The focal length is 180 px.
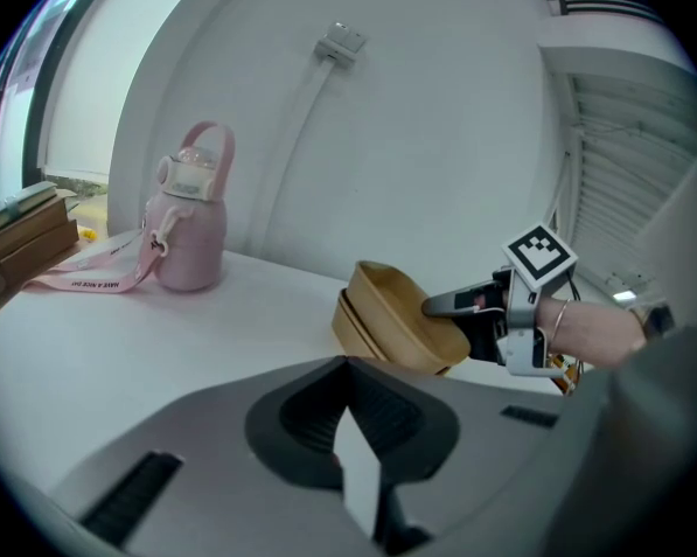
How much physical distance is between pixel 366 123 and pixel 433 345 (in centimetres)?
45.4

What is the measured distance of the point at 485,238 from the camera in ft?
2.219

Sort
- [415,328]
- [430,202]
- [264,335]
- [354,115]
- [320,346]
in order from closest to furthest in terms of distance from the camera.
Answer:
[264,335] → [320,346] → [415,328] → [354,115] → [430,202]

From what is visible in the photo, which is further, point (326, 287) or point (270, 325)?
point (326, 287)

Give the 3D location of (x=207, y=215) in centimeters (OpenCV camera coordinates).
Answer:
(-15.5, -6.8, 15.4)

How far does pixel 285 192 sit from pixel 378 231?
0.259 meters

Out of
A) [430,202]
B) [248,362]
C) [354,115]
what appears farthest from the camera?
[430,202]

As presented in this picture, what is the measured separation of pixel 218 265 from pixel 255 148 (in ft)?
0.788

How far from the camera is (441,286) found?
0.709m

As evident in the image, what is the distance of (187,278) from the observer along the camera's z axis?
6.68 inches

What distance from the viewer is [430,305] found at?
0.736ft

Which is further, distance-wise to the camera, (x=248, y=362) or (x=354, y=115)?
(x=354, y=115)

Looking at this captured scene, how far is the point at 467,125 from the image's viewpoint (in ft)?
1.236

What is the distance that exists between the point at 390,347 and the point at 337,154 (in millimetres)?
382

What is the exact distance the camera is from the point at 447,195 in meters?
0.488

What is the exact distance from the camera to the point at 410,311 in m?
0.264

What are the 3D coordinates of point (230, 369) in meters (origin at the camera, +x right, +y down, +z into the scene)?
(-0.114, 0.090, 0.143)

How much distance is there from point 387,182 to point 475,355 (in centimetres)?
40.9

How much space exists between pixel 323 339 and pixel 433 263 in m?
0.531

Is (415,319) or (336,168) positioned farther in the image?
(336,168)

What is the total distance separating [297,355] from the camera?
7.60 inches

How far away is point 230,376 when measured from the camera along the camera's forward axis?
0.450ft

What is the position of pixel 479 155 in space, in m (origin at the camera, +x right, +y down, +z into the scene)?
(0.460, -0.424, 0.449)
